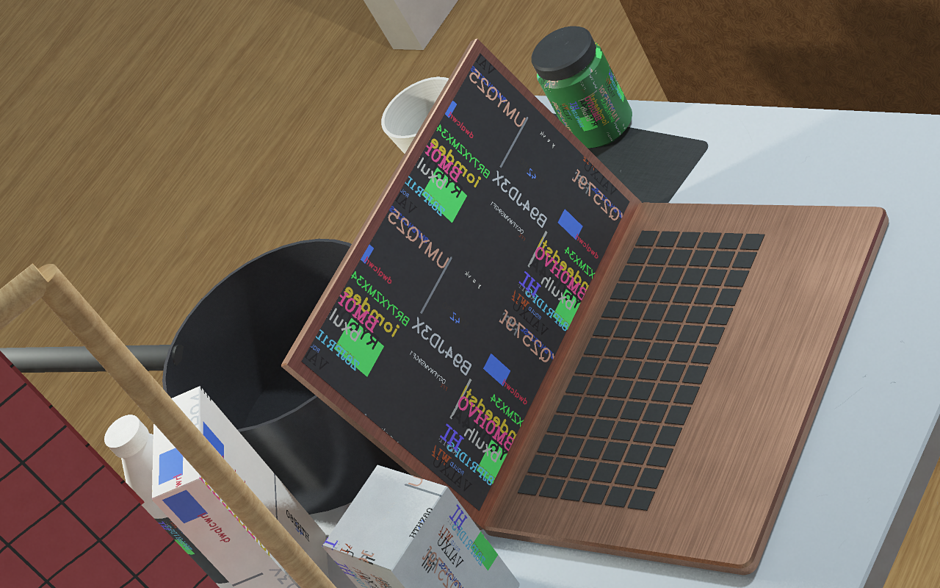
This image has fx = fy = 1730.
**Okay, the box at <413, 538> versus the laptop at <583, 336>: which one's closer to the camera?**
the box

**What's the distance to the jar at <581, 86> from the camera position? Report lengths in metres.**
~1.49 m

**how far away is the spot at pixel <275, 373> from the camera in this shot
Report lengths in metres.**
~1.52 m

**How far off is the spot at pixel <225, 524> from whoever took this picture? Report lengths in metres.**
~1.22 m

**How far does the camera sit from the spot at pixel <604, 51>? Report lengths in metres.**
~3.07 m

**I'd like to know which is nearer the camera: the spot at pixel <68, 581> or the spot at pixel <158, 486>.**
the spot at pixel <68, 581>

